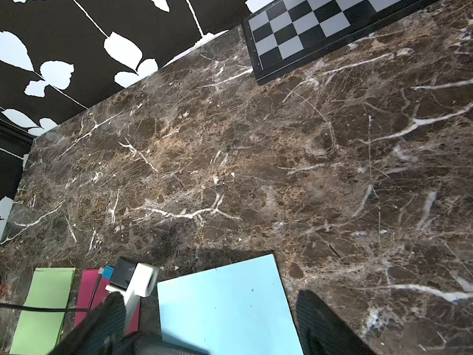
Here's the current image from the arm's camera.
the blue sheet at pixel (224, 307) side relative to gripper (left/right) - right
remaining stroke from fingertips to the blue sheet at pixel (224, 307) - 0.118 metres
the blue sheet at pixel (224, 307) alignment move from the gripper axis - right 0.021 metres, then down 0.181 metres
